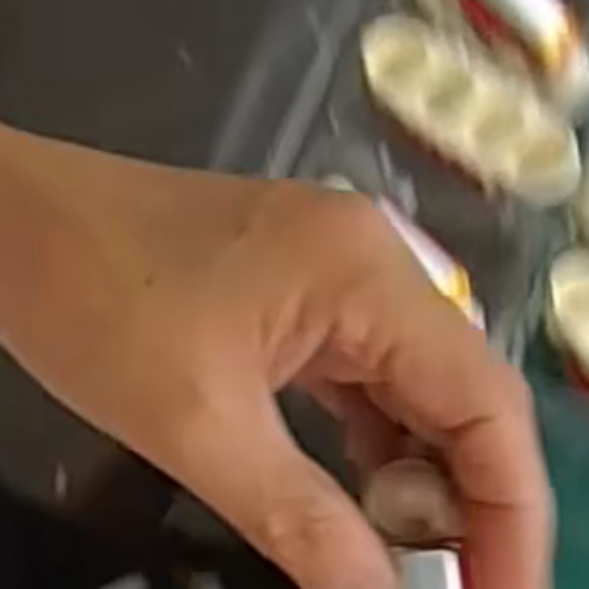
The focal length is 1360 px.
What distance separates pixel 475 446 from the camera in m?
0.270

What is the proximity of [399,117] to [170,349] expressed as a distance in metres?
0.148

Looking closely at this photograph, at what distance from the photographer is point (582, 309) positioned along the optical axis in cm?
37.5

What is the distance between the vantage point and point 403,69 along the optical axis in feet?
1.278

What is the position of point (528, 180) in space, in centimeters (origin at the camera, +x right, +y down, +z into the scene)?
(6.4, -3.1, 38.2)

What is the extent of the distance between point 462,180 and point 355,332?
0.421ft

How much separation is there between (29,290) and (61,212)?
18 millimetres

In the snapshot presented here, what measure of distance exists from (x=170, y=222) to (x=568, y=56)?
170mm

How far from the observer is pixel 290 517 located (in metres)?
0.269

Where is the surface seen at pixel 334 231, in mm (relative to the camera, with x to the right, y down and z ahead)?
(8, -12, 269)

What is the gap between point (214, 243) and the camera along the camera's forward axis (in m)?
0.267

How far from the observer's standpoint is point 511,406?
0.269m

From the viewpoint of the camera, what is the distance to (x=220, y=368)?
263mm

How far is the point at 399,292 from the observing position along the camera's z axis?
10.50 inches

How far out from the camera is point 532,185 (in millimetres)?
382

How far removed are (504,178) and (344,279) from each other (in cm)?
12.9

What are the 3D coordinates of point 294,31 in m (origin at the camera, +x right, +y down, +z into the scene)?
(0.000, -0.072, 0.383)
